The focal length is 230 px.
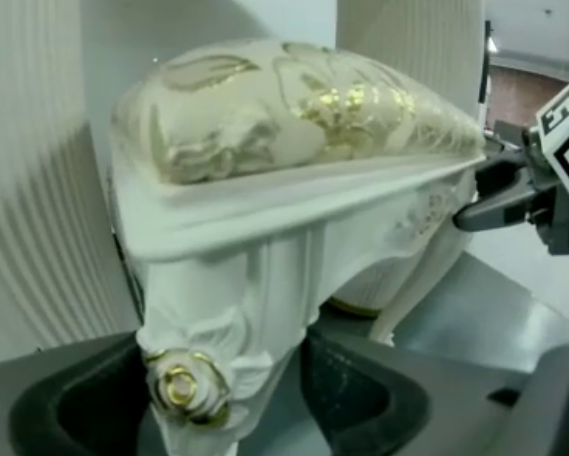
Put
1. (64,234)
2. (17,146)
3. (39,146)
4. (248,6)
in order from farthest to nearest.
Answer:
(248,6) → (64,234) → (39,146) → (17,146)

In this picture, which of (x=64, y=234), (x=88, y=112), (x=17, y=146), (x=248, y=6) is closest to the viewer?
(x=17, y=146)

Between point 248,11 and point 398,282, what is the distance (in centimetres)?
70.9

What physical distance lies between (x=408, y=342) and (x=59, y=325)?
0.574 metres

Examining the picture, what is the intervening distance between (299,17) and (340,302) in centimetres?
75.2

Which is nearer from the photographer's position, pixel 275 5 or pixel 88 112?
pixel 88 112

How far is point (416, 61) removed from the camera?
28.5 cm

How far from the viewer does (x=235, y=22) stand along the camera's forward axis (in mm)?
446

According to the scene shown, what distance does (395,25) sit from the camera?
275 mm

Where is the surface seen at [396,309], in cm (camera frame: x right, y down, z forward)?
(18.3, 13.0, 36.4)

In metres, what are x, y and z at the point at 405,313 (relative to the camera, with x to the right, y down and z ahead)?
(0.198, 0.135, 0.361)

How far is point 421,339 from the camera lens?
46.6 centimetres

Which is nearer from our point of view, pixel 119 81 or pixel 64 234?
pixel 64 234

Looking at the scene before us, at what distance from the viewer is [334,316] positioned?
0.495 m

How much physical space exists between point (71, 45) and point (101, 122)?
1.040ft

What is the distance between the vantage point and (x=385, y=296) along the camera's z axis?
474mm

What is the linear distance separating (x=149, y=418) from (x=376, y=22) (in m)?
0.678

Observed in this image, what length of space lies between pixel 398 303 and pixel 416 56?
369 mm

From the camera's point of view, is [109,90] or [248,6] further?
[248,6]

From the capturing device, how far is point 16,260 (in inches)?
3.47

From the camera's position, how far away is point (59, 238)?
0.445 ft

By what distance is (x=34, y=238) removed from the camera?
107mm

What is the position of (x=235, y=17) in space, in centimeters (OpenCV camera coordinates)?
(-9.2, -51.4, 44.0)
